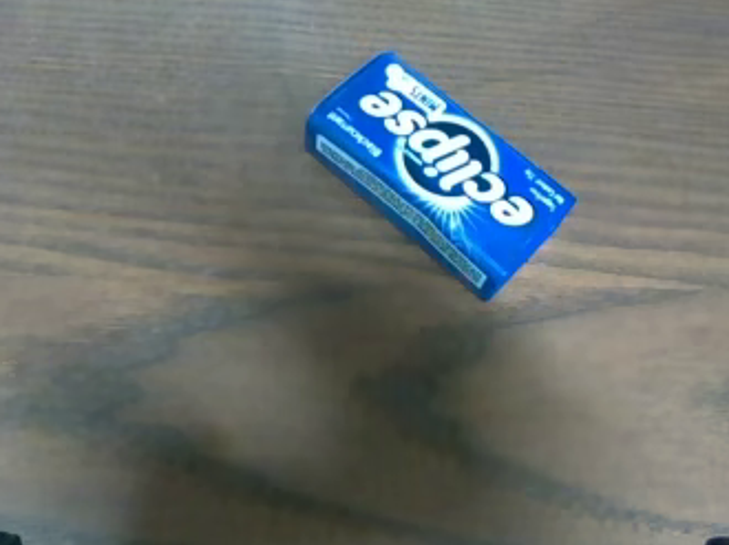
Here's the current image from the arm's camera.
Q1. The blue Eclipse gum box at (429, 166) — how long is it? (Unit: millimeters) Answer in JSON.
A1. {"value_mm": 77}

